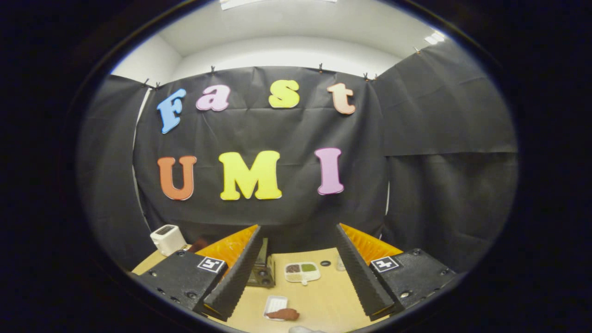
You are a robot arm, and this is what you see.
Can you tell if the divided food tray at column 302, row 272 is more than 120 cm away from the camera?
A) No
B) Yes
A) No
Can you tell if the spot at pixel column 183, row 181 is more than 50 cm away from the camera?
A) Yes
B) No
A) Yes
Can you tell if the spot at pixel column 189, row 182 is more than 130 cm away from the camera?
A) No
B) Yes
A) No
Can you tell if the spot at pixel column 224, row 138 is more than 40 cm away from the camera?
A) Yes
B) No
A) Yes
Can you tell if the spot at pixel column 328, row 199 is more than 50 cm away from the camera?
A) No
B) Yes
B) Yes
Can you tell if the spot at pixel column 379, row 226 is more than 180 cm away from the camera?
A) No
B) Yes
A) No
